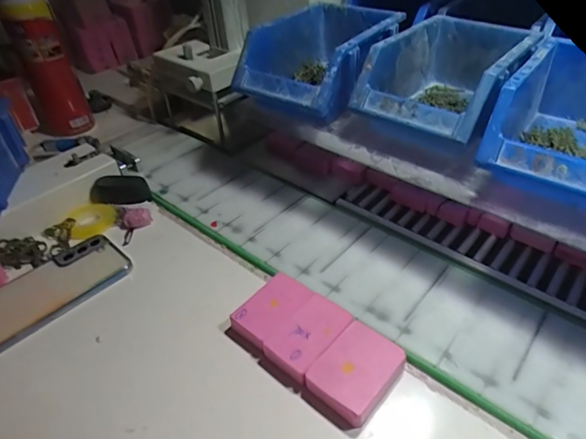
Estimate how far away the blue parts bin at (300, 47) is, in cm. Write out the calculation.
Edge pixels: (248, 32), (398, 31)
Real size ≈ 16.9 cm
Size in pixels = sqrt((398 - 248)^2 + (32 - 31)^2) = 150 px
Focal length ≈ 440 px
Depth = focal length * real size / size in pixels = 440 * 16.9 / 150 = 49.6 cm
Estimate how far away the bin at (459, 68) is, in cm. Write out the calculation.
Edge pixels: (349, 106), (542, 34)
Real size ≈ 20.8 cm
Size in pixels = sqrt((542 - 349)^2 + (106 - 34)^2) = 206 px
Depth = focal length * real size / size in pixels = 440 * 20.8 / 206 = 44.4 cm
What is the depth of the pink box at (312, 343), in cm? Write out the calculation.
Edge pixels: (332, 302), (280, 368)
Real size ≈ 7.1 cm
Size in pixels = sqrt((332 - 280)^2 + (368 - 302)^2) = 84 px
Depth = focal length * real size / size in pixels = 440 * 7.1 / 84 = 37.2 cm
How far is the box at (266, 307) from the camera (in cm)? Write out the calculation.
Edge pixels: (295, 280), (242, 337)
Real size ≈ 7.0 cm
Size in pixels = sqrt((295 - 242)^2 + (337 - 280)^2) = 78 px
Depth = focal length * real size / size in pixels = 440 * 7.0 / 78 = 39.5 cm
